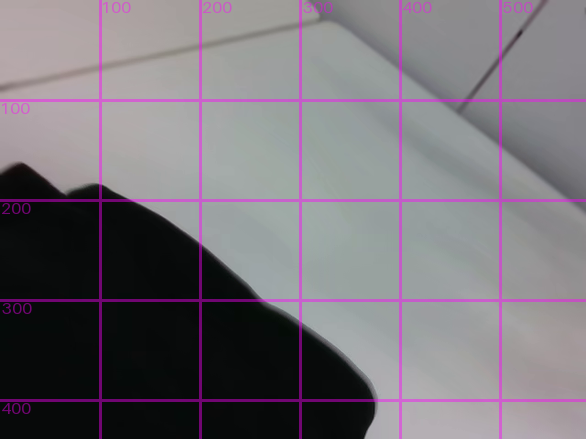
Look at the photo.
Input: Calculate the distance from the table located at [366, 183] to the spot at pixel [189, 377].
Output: Around 25.8 centimeters, point to point.
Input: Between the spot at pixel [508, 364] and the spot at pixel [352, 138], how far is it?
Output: The distance is about 23.2 centimeters.
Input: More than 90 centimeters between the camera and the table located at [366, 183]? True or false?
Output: False
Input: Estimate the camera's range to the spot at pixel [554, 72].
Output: Roughly 57.9 centimeters from the viewpoint.
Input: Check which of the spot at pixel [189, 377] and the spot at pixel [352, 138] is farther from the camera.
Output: It's the spot at pixel [352, 138].
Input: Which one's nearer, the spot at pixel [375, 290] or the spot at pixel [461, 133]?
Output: The spot at pixel [375, 290] is the nearer one.
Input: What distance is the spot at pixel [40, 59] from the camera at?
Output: It's about 38.0 centimeters away.
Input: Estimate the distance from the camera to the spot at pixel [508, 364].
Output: It's roughly 39.4 centimeters from the lens.
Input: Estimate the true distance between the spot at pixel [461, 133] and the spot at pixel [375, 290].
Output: They're about 32.5 centimeters apart.
